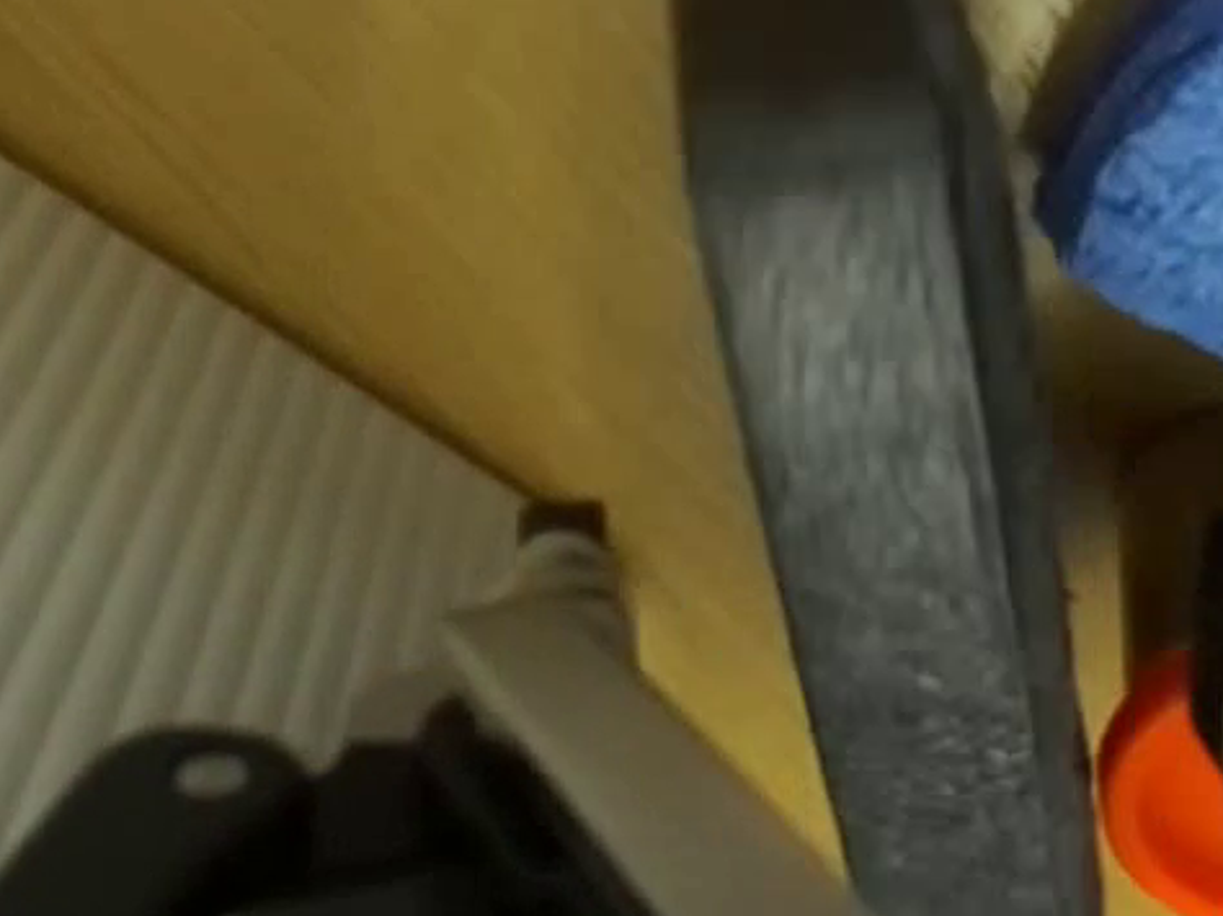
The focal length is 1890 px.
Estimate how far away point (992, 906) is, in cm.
19.3
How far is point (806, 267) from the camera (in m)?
0.165
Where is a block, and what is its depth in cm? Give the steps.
Position in the image: (868, 393)
Edge pixels: (756, 501), (1049, 441)
Span in the image = √((1049 − 756)² + (501 − 441)²) = 299 px
Real span ≈ 2.8 cm
Distance from the camera = focal length × real span / span in the image = 1890 × 2.8 / 299 = 17.7 cm
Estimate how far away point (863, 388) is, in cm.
16.9
